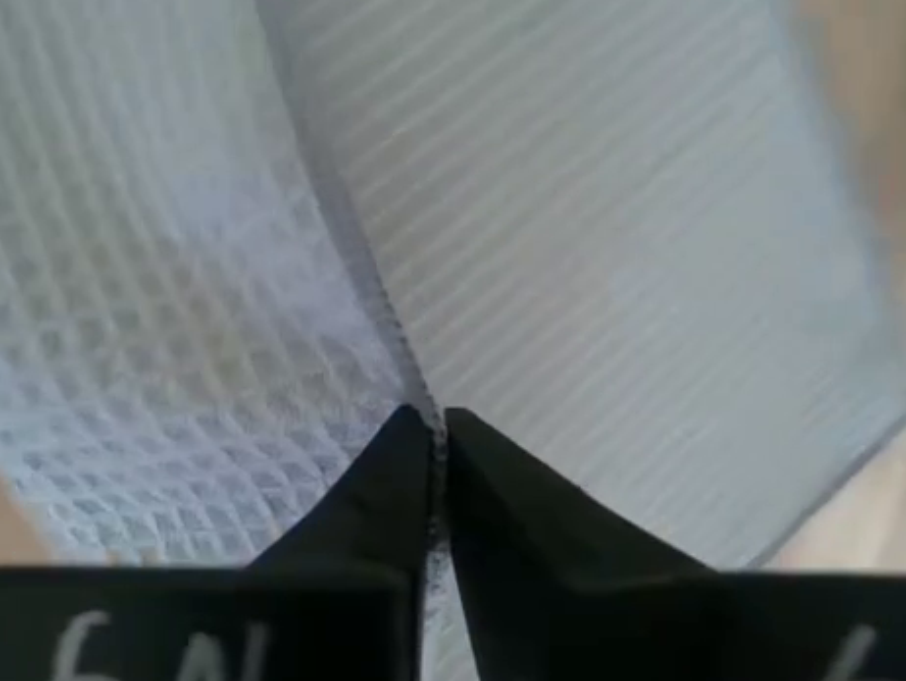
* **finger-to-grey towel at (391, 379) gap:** 6.6 centimetres.
